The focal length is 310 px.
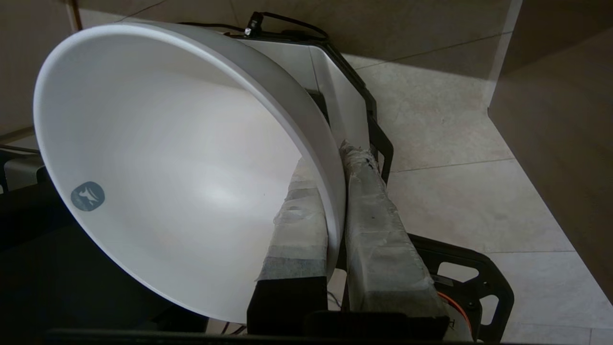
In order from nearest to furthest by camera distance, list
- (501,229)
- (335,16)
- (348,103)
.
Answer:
(348,103)
(335,16)
(501,229)

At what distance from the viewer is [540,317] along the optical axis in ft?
3.599

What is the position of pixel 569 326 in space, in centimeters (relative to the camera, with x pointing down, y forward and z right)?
(53.3, 107.9, 91.6)

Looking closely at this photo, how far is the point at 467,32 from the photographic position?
0.757 m

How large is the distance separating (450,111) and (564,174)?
1.588 ft

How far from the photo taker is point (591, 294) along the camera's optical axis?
0.993m

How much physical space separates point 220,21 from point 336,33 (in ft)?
1.158

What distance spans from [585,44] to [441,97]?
43.7 centimetres

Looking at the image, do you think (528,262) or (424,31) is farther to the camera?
(528,262)

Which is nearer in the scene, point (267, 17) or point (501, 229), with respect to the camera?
point (267, 17)

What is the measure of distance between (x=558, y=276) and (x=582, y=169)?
0.861 meters

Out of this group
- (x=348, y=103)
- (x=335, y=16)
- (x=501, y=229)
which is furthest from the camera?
(x=501, y=229)

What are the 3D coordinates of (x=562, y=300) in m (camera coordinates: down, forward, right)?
(0.425, 1.034, 0.857)

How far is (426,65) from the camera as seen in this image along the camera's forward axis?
0.816 metres

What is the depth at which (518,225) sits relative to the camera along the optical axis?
952 mm

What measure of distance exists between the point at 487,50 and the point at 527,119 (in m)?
0.304

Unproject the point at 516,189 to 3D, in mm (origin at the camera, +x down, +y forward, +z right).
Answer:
(46, 902, 611)

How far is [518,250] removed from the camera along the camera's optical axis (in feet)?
3.257

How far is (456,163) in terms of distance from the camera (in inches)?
36.05

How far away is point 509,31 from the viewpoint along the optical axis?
73.0cm

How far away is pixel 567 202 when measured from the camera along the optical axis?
38.6 cm

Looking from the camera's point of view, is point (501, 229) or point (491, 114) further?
point (501, 229)

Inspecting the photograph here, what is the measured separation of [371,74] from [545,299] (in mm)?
971
